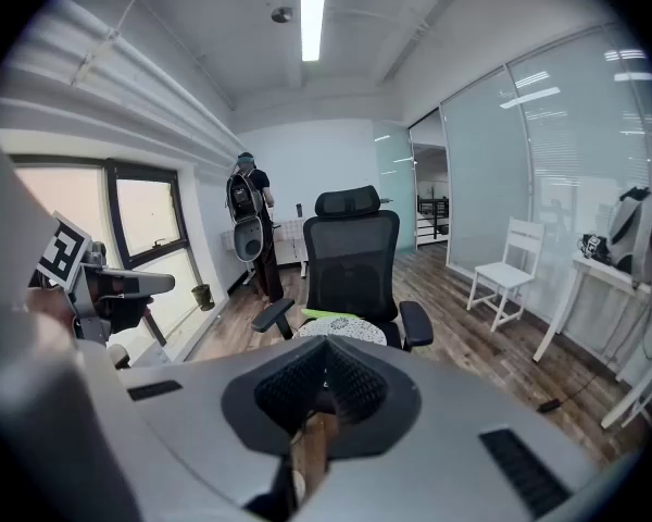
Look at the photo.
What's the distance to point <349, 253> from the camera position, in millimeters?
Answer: Approximately 850mm
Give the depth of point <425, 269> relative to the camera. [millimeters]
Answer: Approximately 2218mm
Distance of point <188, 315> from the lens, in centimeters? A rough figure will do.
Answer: Approximately 155cm
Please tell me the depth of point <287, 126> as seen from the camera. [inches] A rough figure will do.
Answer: Approximately 87in
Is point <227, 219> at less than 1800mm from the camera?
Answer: No
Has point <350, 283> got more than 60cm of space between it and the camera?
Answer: Yes
